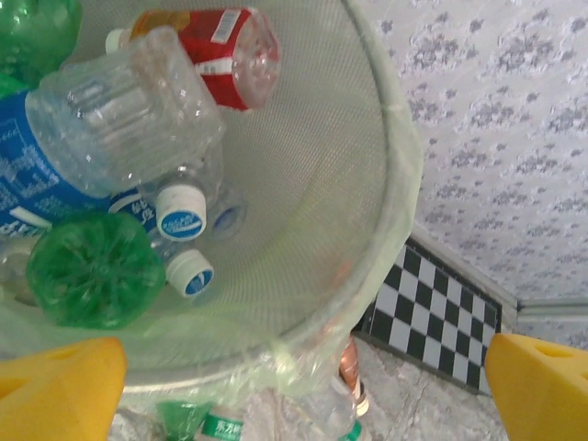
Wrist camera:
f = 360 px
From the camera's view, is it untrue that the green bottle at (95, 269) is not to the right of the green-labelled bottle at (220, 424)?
No.

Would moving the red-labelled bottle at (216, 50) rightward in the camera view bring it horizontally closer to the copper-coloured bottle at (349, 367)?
Yes.

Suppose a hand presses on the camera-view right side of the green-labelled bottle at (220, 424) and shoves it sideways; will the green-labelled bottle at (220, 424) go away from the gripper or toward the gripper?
Away from the gripper.

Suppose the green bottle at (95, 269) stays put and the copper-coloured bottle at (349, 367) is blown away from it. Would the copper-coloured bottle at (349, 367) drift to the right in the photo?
Yes.

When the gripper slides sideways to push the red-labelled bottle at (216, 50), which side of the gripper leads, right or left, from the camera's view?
Left.

